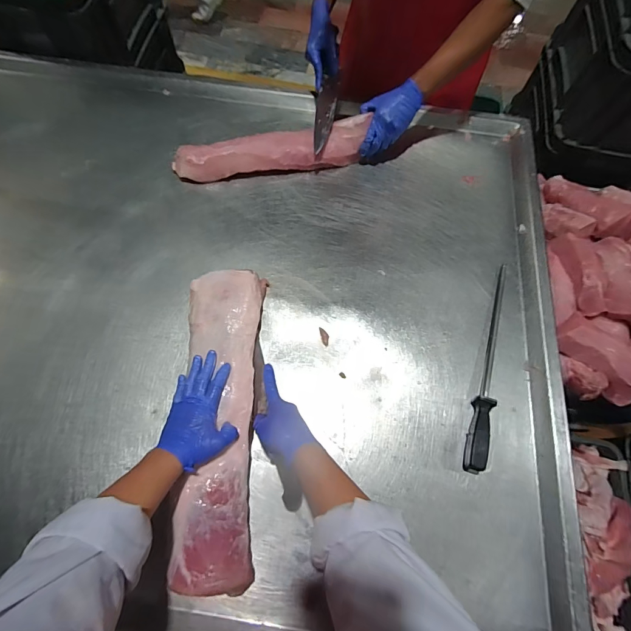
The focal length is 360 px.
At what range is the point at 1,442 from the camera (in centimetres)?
59.0

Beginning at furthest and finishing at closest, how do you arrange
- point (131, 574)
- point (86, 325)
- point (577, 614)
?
1. point (86, 325)
2. point (577, 614)
3. point (131, 574)

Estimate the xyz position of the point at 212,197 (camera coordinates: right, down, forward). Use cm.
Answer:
(-23.7, -27.0, 82.3)

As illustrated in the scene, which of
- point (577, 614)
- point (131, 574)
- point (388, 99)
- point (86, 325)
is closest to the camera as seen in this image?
point (131, 574)

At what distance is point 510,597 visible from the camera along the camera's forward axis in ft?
1.772

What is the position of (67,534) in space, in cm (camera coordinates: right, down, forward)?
(-25.8, 22.9, 37.4)

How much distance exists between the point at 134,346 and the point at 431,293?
58.7 centimetres

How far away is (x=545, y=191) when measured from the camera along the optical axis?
1.011 m

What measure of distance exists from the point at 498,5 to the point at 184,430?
0.945m

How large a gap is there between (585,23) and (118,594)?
1.609 metres

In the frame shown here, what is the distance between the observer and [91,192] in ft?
2.697

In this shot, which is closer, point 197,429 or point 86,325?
point 197,429

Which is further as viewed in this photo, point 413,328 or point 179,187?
point 179,187

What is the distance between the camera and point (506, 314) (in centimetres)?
71.3

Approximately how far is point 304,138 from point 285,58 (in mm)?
1807

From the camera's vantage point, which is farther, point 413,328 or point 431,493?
point 413,328

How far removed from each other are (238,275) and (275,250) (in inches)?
4.86

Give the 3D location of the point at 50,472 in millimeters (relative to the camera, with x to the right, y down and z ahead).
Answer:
(-427, 253, 577)

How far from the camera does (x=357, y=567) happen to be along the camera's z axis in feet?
1.290

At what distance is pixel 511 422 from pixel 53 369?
83.1cm

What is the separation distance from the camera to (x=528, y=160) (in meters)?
0.850

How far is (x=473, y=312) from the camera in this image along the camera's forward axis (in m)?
0.718

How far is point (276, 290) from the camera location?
0.725m
